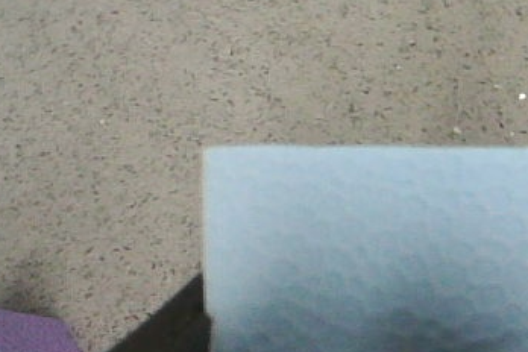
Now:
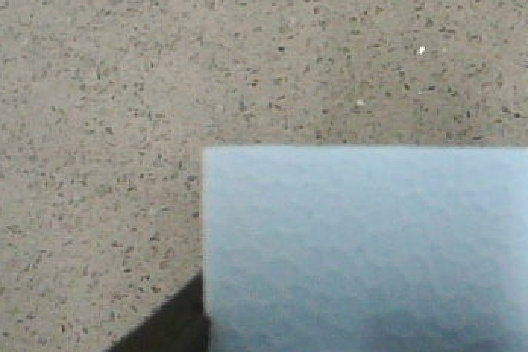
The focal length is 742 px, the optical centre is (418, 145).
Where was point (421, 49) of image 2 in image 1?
[521, 95]
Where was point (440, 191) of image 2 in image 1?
moved
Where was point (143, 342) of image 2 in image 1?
on the gripper
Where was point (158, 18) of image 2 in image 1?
[295, 15]
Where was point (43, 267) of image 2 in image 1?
[148, 207]
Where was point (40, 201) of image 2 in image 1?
[157, 148]
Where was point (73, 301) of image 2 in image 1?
[168, 242]
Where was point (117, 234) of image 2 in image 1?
hidden
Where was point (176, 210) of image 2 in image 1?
hidden
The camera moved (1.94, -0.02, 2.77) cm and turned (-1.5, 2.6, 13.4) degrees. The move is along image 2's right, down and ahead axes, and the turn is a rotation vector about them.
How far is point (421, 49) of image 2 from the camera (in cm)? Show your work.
Match in image 1: (521, 95)
Lens distortion: small
Without the rotation = (521, 95) rotated by (1.5, -2.6, -13.4) degrees = (471, 57)
Parallax in x = 471 - 421 = 50 px
Pixels from centre = 471 - 418 = 53 px
Depth = (focal length * move right - pixels from centre * move ahead) / parallax = (742 * 1.94 - 53 * 2.77) / 50 = (1439.48 - 146.81) / 50 = 1292.67 / 50 = 25.9 cm
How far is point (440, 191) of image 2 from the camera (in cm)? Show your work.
Match in image 1: it moved, so can't triangulate
Estimated depth ≈ 9.9 cm
